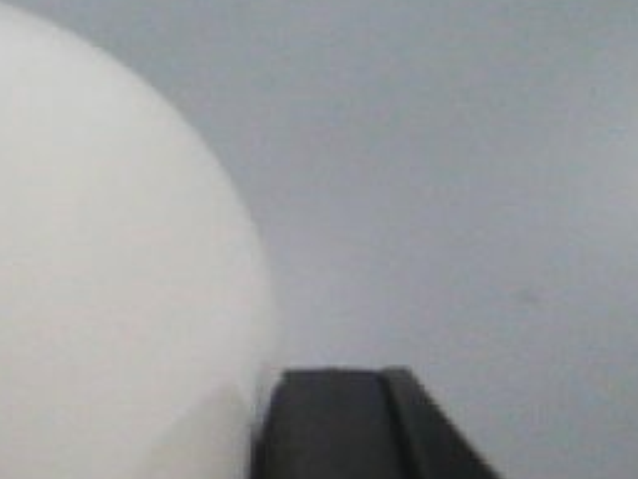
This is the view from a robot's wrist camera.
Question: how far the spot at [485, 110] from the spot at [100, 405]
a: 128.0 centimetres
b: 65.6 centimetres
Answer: a: 128.0 centimetres

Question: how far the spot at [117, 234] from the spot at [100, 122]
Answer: 1.5 centimetres.

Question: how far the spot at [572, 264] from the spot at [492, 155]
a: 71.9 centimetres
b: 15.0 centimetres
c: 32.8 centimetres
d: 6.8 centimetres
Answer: b: 15.0 centimetres

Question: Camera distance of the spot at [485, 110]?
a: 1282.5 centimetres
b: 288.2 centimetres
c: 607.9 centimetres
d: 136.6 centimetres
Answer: d: 136.6 centimetres

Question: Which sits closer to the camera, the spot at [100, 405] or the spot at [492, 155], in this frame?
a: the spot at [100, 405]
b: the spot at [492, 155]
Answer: a: the spot at [100, 405]

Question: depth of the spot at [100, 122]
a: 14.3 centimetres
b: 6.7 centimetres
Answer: a: 14.3 centimetres

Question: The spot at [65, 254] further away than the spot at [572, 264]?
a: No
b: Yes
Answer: a: No

